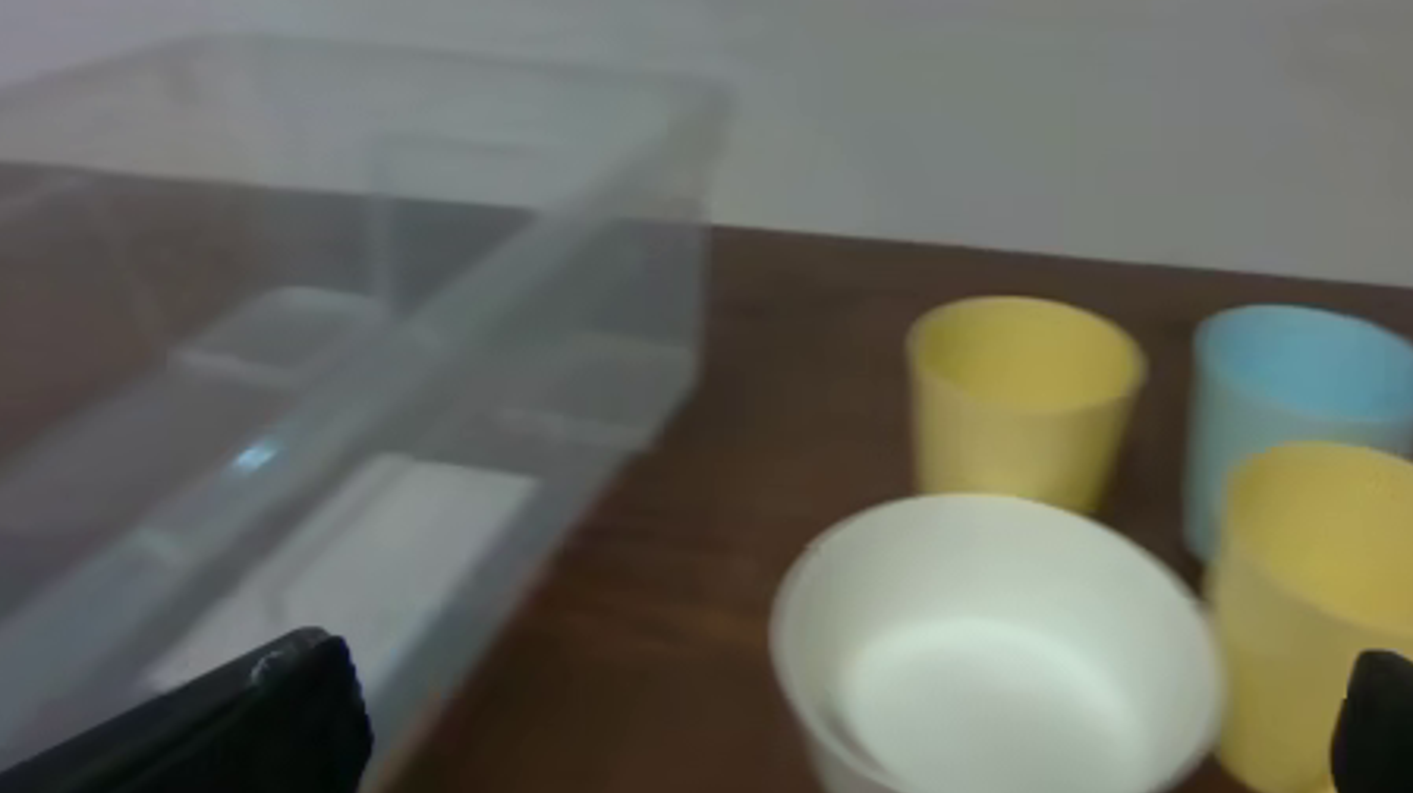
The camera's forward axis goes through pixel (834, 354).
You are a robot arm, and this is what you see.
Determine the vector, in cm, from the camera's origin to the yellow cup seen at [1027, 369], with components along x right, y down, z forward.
7.1, 0.6, 37.9
